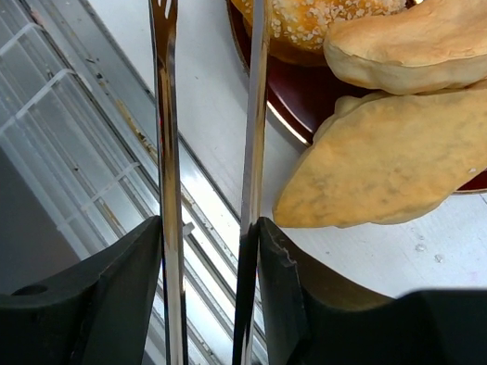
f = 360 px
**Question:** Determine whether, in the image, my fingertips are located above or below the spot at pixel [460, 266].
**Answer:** Above.

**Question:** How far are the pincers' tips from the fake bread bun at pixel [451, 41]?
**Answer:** 140 mm.

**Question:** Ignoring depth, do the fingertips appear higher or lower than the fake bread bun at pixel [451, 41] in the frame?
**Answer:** Lower.

